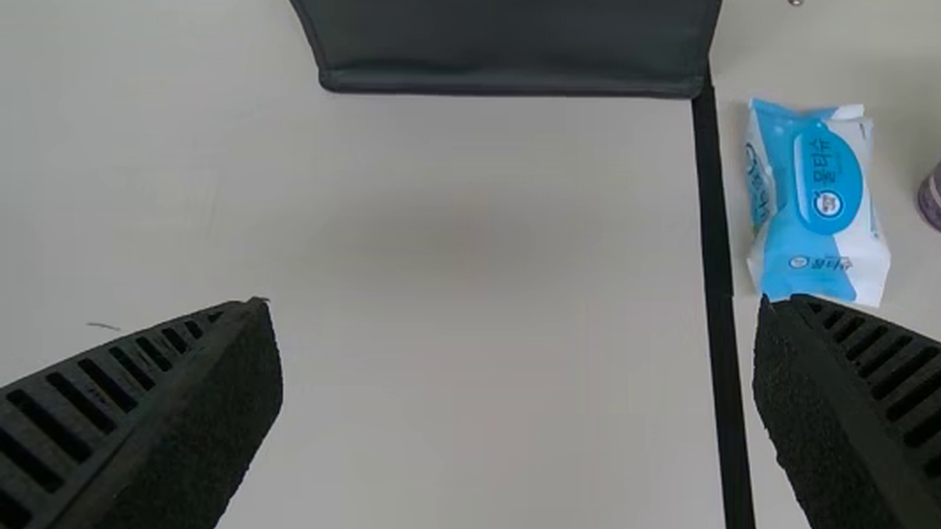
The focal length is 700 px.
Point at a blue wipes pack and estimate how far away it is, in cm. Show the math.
Location: (819, 241)
Endpoints: (751, 205), (871, 203)
Span in pixels = √((871 - 751)² + (205 - 203)²) = 120 px
Physical span ≈ 7.8 cm
Distance from the camera = focal length × physical span / span in pixels = 700 × 7.8 / 120 = 45.5 cm
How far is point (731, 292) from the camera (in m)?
0.473
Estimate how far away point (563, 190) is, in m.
0.504
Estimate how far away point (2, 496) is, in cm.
6.8
